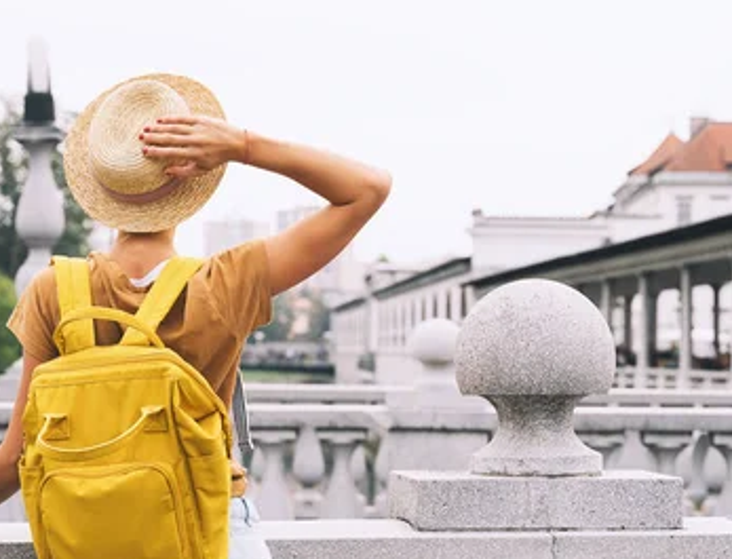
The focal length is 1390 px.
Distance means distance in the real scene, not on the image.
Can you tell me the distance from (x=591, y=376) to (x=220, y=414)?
94 centimetres

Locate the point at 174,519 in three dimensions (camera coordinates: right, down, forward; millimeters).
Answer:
(-322, 404, 2349)

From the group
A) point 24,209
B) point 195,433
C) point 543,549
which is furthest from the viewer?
point 24,209

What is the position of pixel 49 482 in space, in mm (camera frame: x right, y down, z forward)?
(-531, 340, 2357)

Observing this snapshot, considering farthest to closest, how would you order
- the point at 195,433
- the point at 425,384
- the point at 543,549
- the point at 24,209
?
1. the point at 24,209
2. the point at 425,384
3. the point at 543,549
4. the point at 195,433

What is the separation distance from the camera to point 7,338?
169ft

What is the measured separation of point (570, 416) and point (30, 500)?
1.23 meters

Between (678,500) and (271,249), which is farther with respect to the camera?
(678,500)

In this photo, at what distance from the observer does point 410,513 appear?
10.2 feet

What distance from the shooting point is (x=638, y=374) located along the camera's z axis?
3083 cm

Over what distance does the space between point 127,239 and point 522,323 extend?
2.94ft

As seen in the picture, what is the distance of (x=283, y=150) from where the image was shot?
2585 millimetres

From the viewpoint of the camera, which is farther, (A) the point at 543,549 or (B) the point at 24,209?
(B) the point at 24,209

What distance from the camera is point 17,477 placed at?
8.75ft

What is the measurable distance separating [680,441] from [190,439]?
5.14 m

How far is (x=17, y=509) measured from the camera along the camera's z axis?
833 cm

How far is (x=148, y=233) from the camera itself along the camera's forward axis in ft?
8.51

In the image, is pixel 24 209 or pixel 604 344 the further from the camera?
pixel 24 209

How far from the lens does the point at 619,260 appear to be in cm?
3943

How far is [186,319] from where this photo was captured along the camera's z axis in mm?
2456

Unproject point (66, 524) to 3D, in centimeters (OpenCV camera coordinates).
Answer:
(-51, 41, 237)

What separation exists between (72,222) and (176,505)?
7247 cm

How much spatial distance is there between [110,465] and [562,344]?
3.55ft
